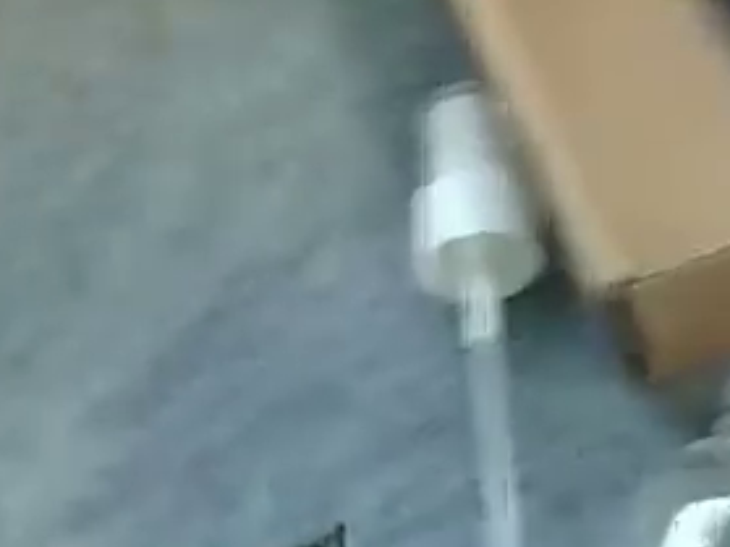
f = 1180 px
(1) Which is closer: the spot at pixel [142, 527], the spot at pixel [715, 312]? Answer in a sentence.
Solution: In this photo, of the spot at pixel [142, 527] and the spot at pixel [715, 312], the one closer to the camera is the spot at pixel [715, 312].
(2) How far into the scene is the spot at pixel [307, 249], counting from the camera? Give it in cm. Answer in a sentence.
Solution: The range from the camera to the spot at pixel [307, 249] is 25.7 centimeters.
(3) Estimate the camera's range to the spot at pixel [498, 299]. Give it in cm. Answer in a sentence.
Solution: The camera sees the spot at pixel [498, 299] at a depth of 23.2 centimeters.
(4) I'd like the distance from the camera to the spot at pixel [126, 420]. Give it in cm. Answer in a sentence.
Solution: The depth at the spot at pixel [126, 420] is 25.1 centimeters.
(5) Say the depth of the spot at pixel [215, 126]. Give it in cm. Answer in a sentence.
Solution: The range from the camera to the spot at pixel [215, 126] is 28.3 centimeters.
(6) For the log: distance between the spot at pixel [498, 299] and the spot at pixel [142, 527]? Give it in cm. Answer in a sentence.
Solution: From the spot at pixel [498, 299] to the spot at pixel [142, 527] it is 8.5 centimeters.
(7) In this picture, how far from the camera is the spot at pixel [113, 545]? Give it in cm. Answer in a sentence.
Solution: In this image, the depth of the spot at pixel [113, 545] is roughly 23.8 centimeters.
